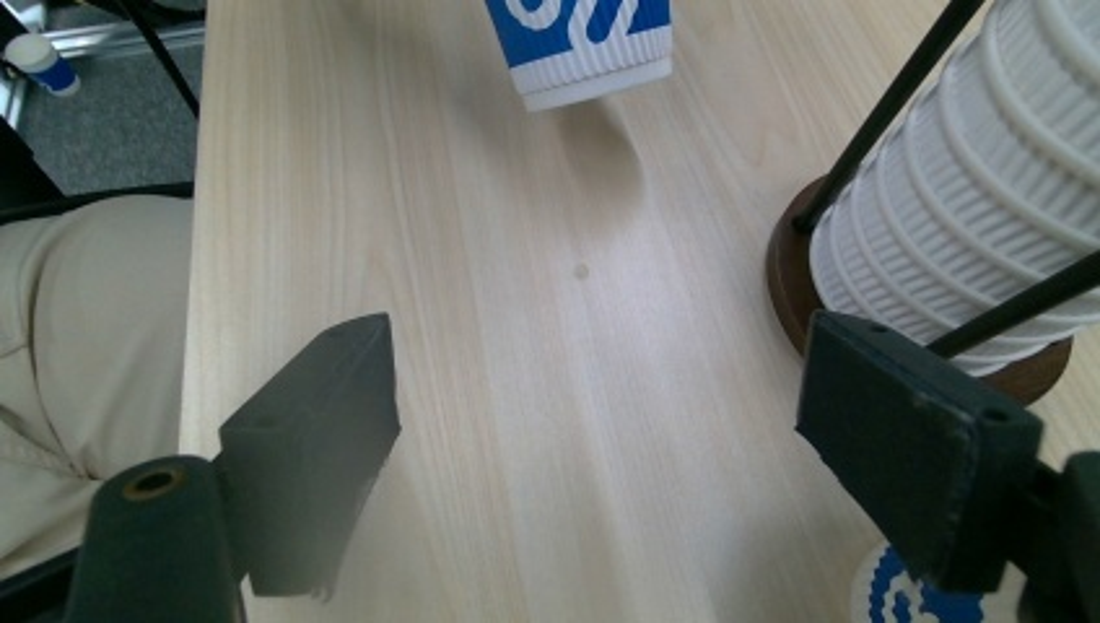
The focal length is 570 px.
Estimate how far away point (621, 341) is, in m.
0.209
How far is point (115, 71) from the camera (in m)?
1.156
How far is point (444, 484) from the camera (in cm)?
18.7
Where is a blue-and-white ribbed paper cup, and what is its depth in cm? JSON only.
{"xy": [579, 45], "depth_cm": 18.5}
